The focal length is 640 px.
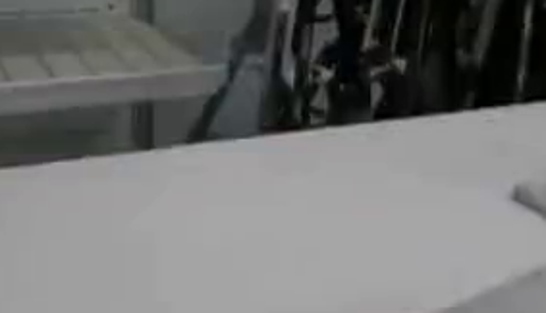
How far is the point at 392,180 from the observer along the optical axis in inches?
19.69

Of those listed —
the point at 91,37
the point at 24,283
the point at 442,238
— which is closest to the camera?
the point at 24,283

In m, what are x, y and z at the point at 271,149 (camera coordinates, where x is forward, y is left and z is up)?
(0.532, 0.004, 0.005)

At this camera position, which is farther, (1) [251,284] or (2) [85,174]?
(2) [85,174]

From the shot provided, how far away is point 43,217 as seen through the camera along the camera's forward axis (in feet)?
1.271

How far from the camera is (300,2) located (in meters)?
1.129

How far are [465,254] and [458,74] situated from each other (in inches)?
45.89

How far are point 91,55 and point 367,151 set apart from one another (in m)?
0.535

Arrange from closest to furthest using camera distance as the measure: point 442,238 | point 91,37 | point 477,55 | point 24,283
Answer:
point 24,283 → point 442,238 → point 91,37 → point 477,55

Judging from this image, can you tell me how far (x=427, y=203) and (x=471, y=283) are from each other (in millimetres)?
98

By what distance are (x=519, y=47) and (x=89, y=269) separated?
1.270 m

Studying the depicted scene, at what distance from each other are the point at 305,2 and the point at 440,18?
1.538 ft

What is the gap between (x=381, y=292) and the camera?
0.362 metres

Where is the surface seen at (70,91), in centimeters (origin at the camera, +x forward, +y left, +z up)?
(81.4, 26.5, 8.5)

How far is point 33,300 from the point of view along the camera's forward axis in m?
0.312

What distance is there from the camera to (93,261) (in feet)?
1.158

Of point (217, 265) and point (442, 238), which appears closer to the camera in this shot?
point (217, 265)

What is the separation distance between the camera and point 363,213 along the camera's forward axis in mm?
445

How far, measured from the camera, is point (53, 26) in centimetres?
104.2

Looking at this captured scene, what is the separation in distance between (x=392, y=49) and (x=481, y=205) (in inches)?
35.38

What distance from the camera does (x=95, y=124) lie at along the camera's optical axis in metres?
1.207

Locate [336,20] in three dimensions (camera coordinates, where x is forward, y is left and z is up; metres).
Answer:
(1.108, -0.098, 0.221)

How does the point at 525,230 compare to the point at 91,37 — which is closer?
the point at 525,230
